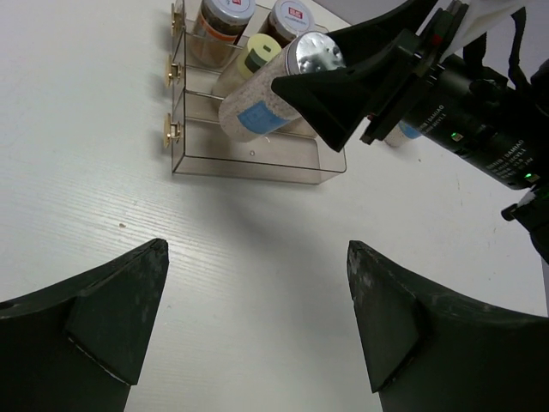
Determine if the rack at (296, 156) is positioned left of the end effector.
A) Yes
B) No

B

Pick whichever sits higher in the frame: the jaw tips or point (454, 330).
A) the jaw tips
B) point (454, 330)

A

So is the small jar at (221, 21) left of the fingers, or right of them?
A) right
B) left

B

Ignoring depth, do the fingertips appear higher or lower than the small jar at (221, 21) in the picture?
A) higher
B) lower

B

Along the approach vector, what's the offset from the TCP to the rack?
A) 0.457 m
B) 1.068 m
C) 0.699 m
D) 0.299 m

D

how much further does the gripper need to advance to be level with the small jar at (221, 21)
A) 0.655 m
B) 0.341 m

B

